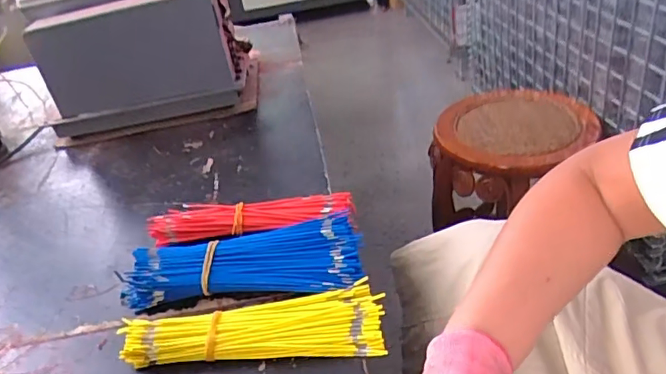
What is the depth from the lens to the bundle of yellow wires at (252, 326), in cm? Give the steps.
Edges: (118, 329), (383, 316)
Actual size across the line of sight: about 25.0 cm
Apparent size = sqrt((383 - 118)^2 + (329 - 316)^2) = 265 px
Focal length: about 530 px
Depth = focal length * actual size / apparent size = 530 * 25.0 / 265 = 50.0 cm
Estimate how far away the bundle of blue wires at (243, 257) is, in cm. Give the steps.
Edges: (122, 287), (360, 246)
Actual size across the line of sight: about 25.9 cm
Apparent size = sqrt((360 - 122)^2 + (287 - 246)^2) = 242 px
Depth = focal length * actual size / apparent size = 530 * 25.9 / 242 = 56.7 cm
